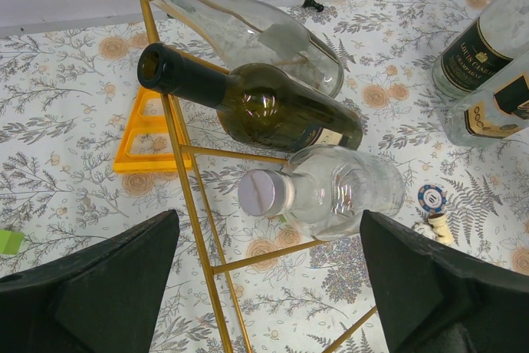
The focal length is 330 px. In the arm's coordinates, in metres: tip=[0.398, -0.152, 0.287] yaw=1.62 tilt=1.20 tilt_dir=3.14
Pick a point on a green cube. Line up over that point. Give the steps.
Green cube: pixel (0, 239)
Where the gripper would land: (241, 262)
Error right in the image ≈ -0.265 m
Error up in the image ≈ 0.018 m
Image right, in the arm's axes = (cos(yaw), sin(yaw)) = (cos(1.62), sin(1.62)) = (-0.049, 0.999)
Image up, in the arm's axes = (-sin(yaw), cos(yaw)) = (-0.999, -0.049)
Move = error right × image right + error up × image up = -0.265 × (-0.049, 0.999) + 0.018 × (-0.999, -0.049) = (-0.005, -0.266) m
Target = tip + move = (0.398, -0.152) + (-0.005, -0.266) = (0.393, -0.418) m
Length of the move = √((-0.005)² + (-0.266)²) = 0.266 m
Lined up before the move (within 0.02 m)? 0.266 ≥ 0.02, so no
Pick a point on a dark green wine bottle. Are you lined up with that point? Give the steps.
Dark green wine bottle: pixel (276, 109)
Where the gripper would land: (241, 262)
Error right in the image ≈ 0.018 m
Error up in the image ≈ 0.111 m
Image right, in the arm's axes = (cos(yaw), sin(yaw)) = (cos(1.62), sin(1.62)) = (-0.049, 0.999)
Image up, in the arm's axes = (-sin(yaw), cos(yaw)) = (-0.999, -0.049)
Move = error right × image right + error up × image up = 0.018 × (-0.049, 0.999) + 0.111 × (-0.999, -0.049) = (-0.112, 0.013) m
Target = tip + move = (0.398, -0.152) + (-0.112, 0.013) = (0.286, -0.139) m
Length of the move = √((-0.112)² + 0.013²) = 0.113 m
Lined up (within 0.02 m)? 0.113 ≥ 0.02, so no
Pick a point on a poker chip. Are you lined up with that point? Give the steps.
Poker chip: pixel (432, 197)
Where the gripper would land: (241, 262)
Error right in the image ≈ 0.265 m
Error up in the image ≈ 0.089 m
Image right, in the arm's axes = (cos(yaw), sin(yaw)) = (cos(1.62), sin(1.62)) = (-0.049, 0.999)
Image up, in the arm's axes = (-sin(yaw), cos(yaw)) = (-0.999, -0.049)
Move = error right × image right + error up × image up = 0.265 × (-0.049, 0.999) + 0.089 × (-0.999, -0.049) = (-0.102, 0.260) m
Target = tip + move = (0.398, -0.152) + (-0.102, 0.260) = (0.296, 0.108) m
Length of the move = √((-0.102)² + 0.260²) = 0.279 m
Lined up (within 0.02 m)? 0.279 ≥ 0.02, so no
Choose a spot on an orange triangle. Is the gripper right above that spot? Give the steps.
Orange triangle: pixel (142, 136)
Where the gripper would land: (241, 262)
Error right in the image ≈ -0.136 m
Error up in the image ≈ 0.160 m
Image right, in the arm's axes = (cos(yaw), sin(yaw)) = (cos(1.62), sin(1.62)) = (-0.049, 0.999)
Image up, in the arm's axes = (-sin(yaw), cos(yaw)) = (-0.999, -0.049)
Move = error right × image right + error up × image up = -0.136 × (-0.049, 0.999) + 0.160 × (-0.999, -0.049) = (-0.153, -0.144) m
Target = tip + move = (0.398, -0.152) + (-0.153, -0.144) = (0.245, -0.296) m
Length of the move = √((-0.153)² + (-0.144)²) = 0.210 m
Lined up (within 0.02 m)? 0.210 ≥ 0.02, so no
